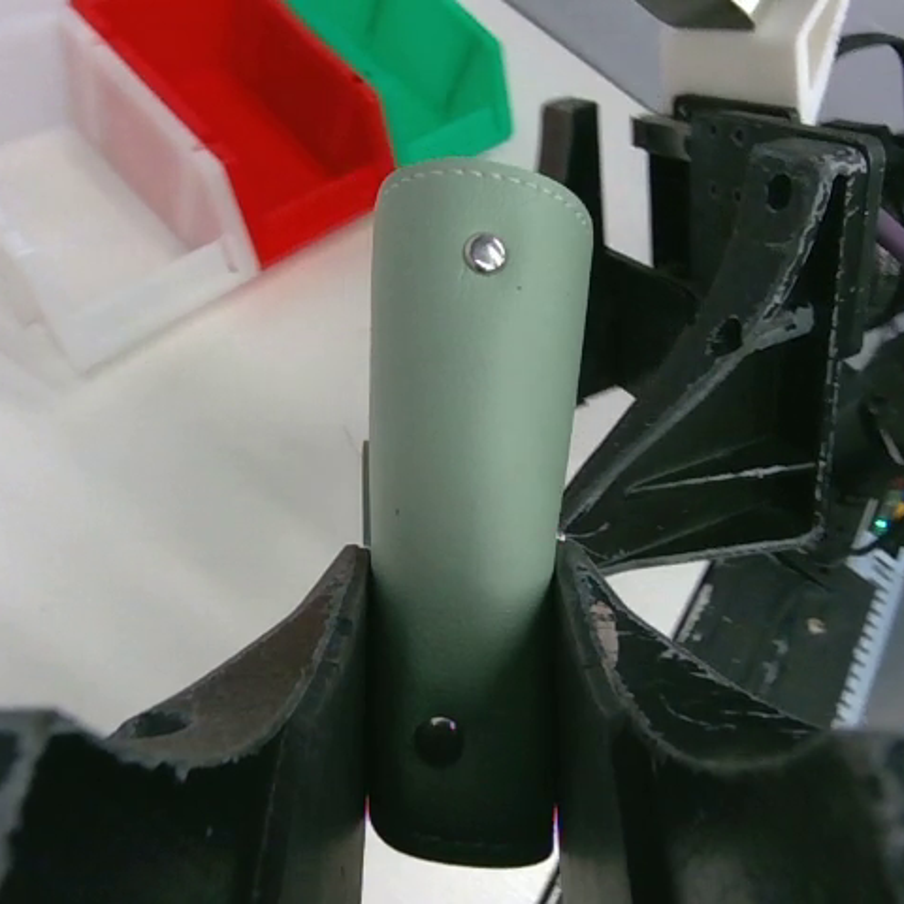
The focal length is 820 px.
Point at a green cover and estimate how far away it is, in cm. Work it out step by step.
Position in the image: (475, 334)
Edge pixels: (368, 505), (558, 517)
Size in the image = √((558 - 368)² + (517 - 505)²) = 190 px
Real size ≈ 2.9 cm
Depth = focal length × real size / size in the image = 820 × 2.9 / 190 = 12.5 cm
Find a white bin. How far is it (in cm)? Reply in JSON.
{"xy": [87, 202], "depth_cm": 49.7}
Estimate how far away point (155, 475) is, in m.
0.438
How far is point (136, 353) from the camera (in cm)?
46.6
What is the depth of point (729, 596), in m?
0.525
